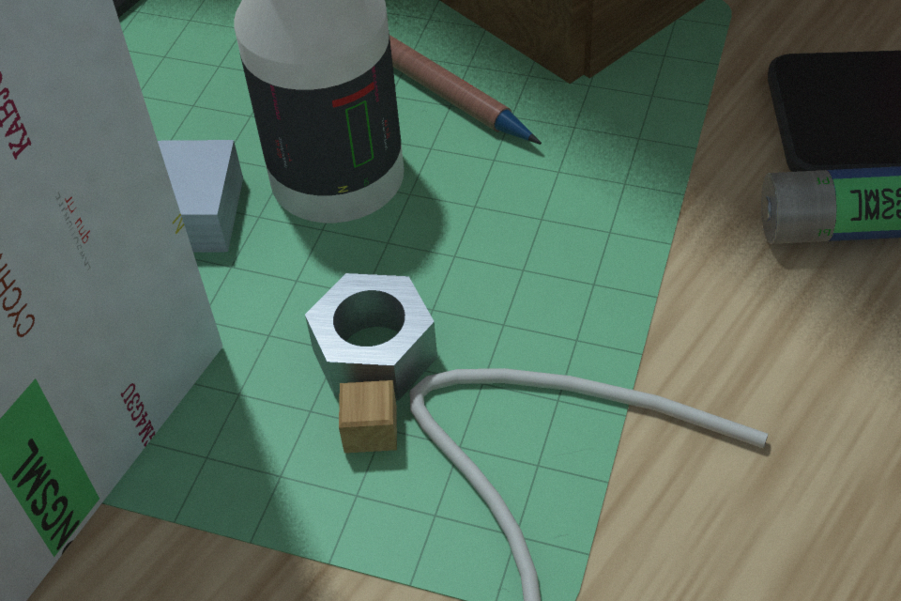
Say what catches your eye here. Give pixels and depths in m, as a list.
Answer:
- pen (457, 91): 0.499 m
- battery (832, 205): 0.432 m

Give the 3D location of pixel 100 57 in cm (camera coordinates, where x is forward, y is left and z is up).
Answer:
(32.1, 9.2, 6.4)

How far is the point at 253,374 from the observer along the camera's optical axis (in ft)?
1.392

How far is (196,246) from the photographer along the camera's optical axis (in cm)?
46.0

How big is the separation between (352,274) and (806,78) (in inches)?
8.28

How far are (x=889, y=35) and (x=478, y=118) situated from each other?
0.185m

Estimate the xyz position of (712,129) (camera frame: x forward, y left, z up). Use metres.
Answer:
(0.493, -0.106, 0.069)

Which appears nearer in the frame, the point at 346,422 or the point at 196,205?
the point at 346,422

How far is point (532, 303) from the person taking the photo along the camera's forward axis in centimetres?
43.8

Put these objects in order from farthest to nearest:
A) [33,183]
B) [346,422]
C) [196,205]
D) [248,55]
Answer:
[196,205] > [248,55] > [346,422] > [33,183]

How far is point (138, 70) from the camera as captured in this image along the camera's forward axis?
0.533m

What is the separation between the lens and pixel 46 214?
1.055 ft

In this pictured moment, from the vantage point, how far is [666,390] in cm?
41.2

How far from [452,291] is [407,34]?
0.151 m

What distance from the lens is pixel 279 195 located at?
0.472 metres

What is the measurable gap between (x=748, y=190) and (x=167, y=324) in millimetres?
226

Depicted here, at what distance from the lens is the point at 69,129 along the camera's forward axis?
12.55 inches

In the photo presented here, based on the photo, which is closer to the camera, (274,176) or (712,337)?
(712,337)
